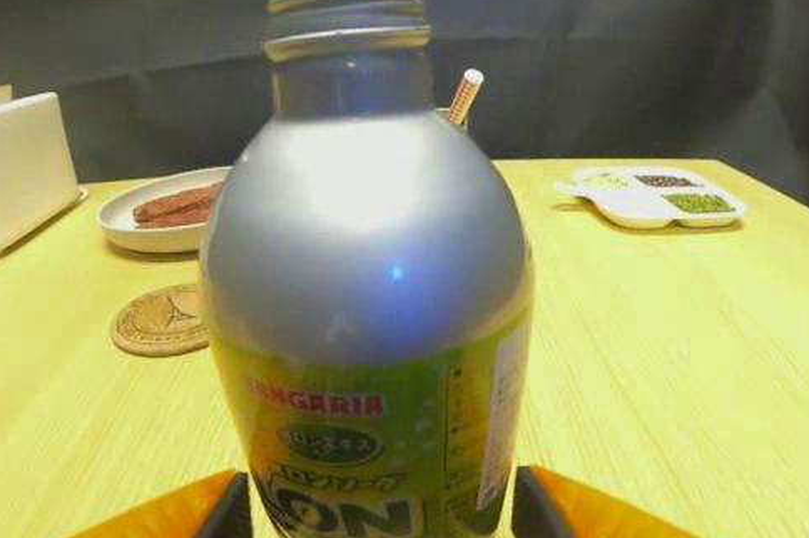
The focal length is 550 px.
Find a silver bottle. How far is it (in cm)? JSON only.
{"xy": [365, 309], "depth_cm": 8.6}
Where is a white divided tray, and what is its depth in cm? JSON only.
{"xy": [652, 196], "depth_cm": 47.3}
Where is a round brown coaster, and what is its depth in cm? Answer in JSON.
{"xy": [161, 321], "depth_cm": 33.5}
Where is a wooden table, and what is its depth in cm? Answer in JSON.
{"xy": [771, 376], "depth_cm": 24.1}
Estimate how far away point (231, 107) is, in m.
0.74
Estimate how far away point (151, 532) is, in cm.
10.5
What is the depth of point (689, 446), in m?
0.21
